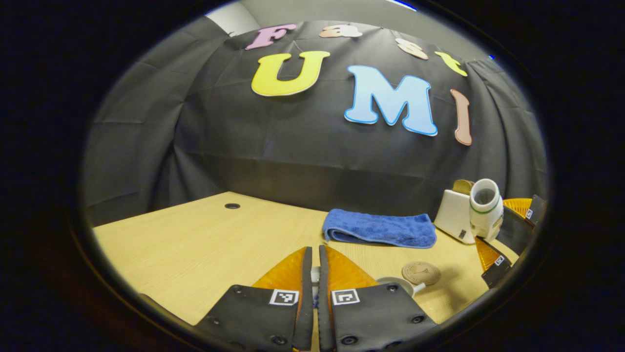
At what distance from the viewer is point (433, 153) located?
1.815 ft

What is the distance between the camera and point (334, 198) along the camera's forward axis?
64.3 centimetres

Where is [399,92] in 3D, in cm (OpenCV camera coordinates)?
(38.4, -45.8, 54.3)

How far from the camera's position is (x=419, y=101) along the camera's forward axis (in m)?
0.53

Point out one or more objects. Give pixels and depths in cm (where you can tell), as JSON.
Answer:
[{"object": "teapot", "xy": [408, 286]}, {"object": "counter", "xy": [195, 244], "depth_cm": 24.7}, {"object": "coaster", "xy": [421, 273], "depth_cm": 21.4}, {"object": "blue towel", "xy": [381, 229], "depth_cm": 42.8}, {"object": "toaster", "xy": [454, 215]}, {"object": "bottle", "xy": [485, 209]}]

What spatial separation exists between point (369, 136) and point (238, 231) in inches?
23.74

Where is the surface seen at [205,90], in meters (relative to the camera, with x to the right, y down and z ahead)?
(-0.626, -0.573, 0.574)

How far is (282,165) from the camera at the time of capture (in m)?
0.65

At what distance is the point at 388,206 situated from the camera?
2.021 ft

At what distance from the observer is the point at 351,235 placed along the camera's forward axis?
40.9cm

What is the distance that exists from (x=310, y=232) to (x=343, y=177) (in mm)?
289

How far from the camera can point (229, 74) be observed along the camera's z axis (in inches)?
23.01

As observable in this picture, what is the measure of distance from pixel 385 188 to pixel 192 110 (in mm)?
1080

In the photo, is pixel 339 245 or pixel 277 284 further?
pixel 339 245

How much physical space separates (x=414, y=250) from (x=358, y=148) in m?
0.47

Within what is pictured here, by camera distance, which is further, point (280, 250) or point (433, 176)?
point (433, 176)

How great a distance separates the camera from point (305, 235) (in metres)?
0.42
